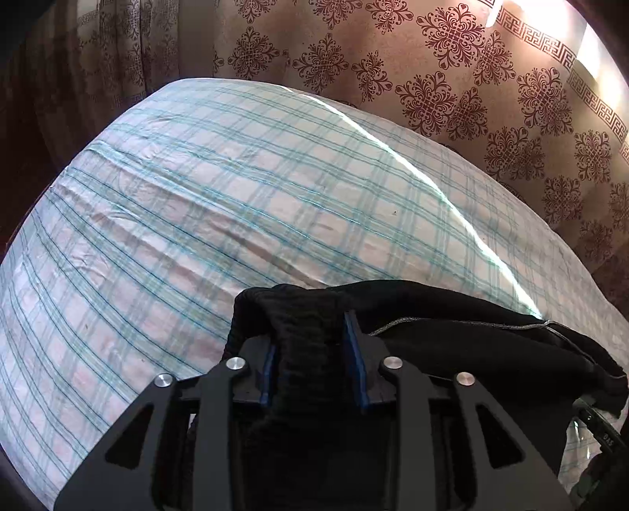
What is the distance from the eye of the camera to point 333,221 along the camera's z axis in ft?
0.52

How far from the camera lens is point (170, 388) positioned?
0.199ft

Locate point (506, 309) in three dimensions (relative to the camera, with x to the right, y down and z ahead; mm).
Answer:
(154, 40, 142)

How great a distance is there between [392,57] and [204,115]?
14.24 inches

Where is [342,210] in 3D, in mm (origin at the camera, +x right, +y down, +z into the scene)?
(21, -33, 163)

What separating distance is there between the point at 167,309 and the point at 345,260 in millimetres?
112

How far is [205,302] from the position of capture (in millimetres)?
127

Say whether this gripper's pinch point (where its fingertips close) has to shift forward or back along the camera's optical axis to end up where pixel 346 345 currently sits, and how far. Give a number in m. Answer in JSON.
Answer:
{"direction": "back", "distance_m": 0.035}

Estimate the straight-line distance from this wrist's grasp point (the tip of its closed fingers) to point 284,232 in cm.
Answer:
5.6

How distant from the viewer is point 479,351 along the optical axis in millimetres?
110

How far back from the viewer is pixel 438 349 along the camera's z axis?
10.9 centimetres

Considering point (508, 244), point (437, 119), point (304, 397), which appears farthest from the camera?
point (437, 119)

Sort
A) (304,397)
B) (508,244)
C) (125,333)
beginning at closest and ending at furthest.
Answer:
(304,397), (125,333), (508,244)

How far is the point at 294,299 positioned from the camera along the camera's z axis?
10.6cm

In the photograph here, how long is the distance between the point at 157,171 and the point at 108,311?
0.362 ft

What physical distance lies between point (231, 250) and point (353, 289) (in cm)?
7.5

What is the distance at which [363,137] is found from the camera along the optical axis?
0.705ft

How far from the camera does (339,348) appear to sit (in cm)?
10.0

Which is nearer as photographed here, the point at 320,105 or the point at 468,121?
the point at 320,105

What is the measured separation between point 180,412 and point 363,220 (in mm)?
151

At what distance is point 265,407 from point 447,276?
0.501 ft

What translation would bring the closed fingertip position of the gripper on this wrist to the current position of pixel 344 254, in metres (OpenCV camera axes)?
(0.020, -0.037, 0.021)

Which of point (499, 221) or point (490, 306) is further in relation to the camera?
point (499, 221)

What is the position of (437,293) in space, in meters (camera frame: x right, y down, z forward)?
(0.081, 0.022, 0.140)

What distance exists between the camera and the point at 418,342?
0.380 ft

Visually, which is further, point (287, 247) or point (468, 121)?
point (468, 121)

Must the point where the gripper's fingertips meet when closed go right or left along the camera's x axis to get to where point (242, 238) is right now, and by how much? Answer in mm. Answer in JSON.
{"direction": "left", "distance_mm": 42}
